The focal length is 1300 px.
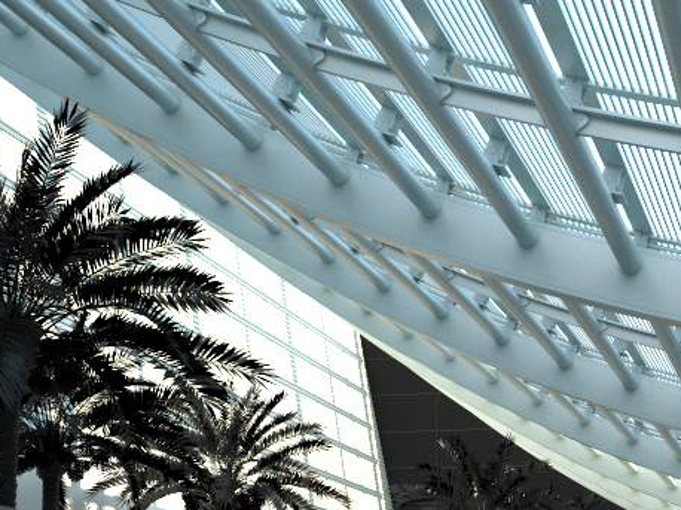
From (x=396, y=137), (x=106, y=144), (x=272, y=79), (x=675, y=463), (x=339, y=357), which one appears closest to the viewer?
(x=396, y=137)

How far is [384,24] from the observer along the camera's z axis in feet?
26.7

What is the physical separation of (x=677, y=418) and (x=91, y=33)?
8809 mm

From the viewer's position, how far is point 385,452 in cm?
4447

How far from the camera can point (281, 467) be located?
27.4 meters

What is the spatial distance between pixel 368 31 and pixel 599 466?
73.4ft

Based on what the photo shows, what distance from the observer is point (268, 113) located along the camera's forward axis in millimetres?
11131

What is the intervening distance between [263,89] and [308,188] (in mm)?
1881

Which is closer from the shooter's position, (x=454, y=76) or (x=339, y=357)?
(x=454, y=76)

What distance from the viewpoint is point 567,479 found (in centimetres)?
4193

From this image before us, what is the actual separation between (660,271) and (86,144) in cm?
2143

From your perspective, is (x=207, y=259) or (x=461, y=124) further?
(x=207, y=259)

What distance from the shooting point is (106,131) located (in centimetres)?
2117

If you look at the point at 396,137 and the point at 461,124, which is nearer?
the point at 461,124

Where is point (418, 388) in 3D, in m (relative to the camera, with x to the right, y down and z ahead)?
(2.60, 4.40, 44.74)

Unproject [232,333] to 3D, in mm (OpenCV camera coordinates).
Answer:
(-2837, 2062, 35264)

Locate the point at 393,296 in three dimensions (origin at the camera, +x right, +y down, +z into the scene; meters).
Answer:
(0.73, 0.57, 18.71)

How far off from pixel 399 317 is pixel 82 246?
620 centimetres

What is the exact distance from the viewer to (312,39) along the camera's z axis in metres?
9.52

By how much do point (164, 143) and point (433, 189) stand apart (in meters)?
2.75

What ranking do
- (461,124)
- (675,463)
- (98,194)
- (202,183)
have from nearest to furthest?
(461,124), (98,194), (202,183), (675,463)

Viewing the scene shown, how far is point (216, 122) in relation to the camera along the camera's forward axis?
13188 mm

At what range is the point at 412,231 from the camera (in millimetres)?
12145
